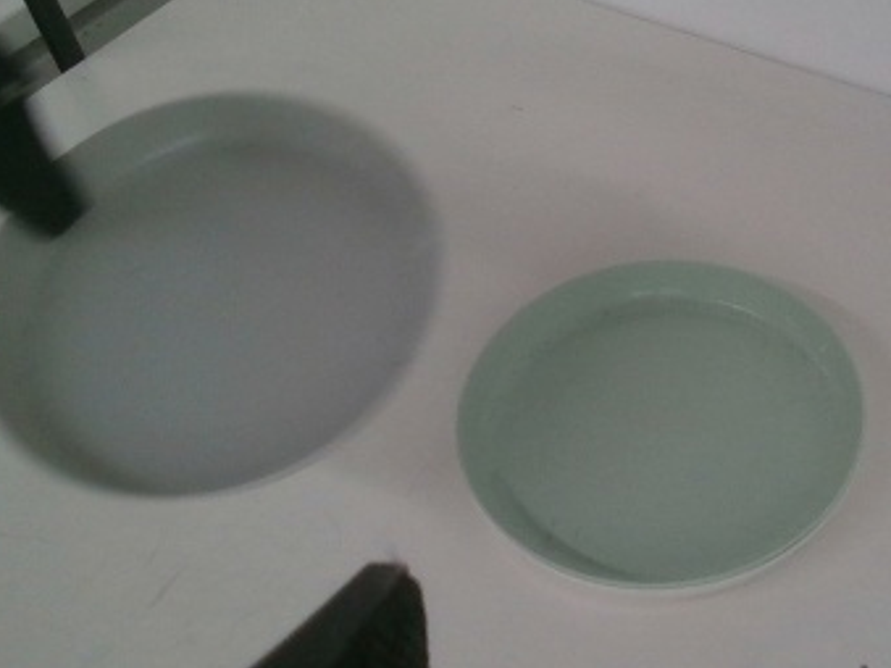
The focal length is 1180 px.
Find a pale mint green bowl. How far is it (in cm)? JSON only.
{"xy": [658, 414], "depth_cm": 55.5}
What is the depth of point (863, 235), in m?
0.625
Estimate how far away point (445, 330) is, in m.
0.607
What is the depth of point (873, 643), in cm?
47.2
